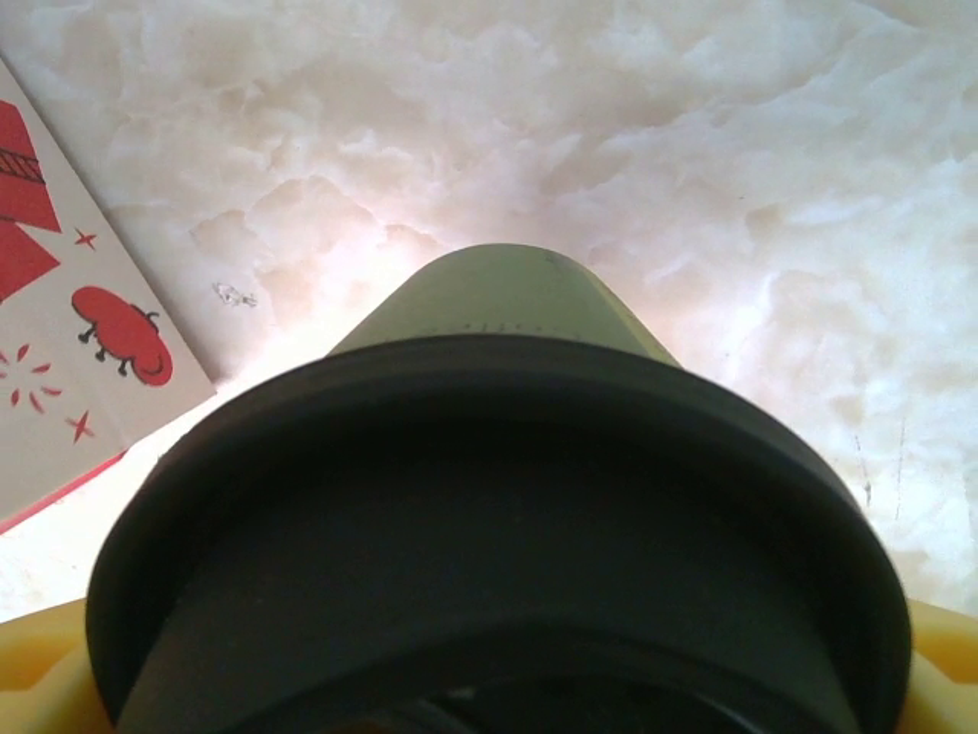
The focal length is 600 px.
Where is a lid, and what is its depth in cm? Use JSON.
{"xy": [489, 505], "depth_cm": 5.5}
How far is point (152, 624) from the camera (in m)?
0.072
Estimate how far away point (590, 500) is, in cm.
5.7
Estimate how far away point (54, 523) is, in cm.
25.3
